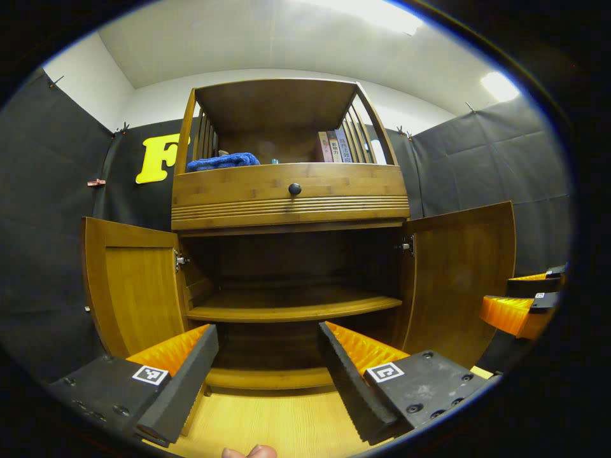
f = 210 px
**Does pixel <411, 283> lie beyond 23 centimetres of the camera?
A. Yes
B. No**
A

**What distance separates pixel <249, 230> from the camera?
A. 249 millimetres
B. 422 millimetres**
B

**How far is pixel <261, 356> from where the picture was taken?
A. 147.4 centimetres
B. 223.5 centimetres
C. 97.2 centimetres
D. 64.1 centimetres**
D

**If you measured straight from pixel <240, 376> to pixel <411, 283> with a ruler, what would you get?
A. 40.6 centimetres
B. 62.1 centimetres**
B

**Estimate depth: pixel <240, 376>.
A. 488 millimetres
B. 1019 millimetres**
A

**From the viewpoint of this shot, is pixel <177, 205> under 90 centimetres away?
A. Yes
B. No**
A

